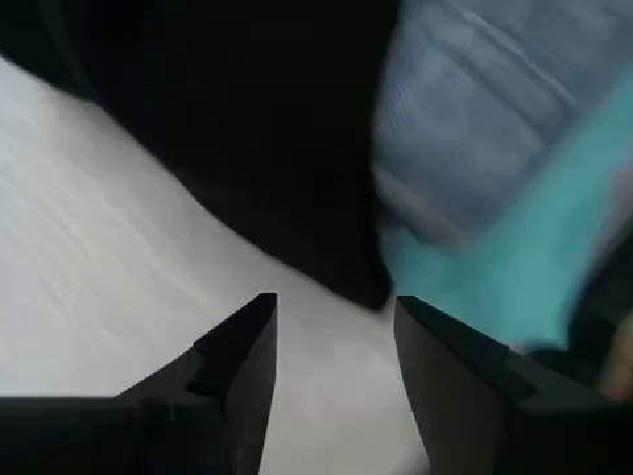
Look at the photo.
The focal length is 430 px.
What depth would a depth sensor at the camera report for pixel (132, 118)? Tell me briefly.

About 21.2 centimeters.

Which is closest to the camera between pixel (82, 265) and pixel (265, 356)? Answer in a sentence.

Pixel (265, 356) is in front.

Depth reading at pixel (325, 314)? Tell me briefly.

Looks like 24.4 centimeters.

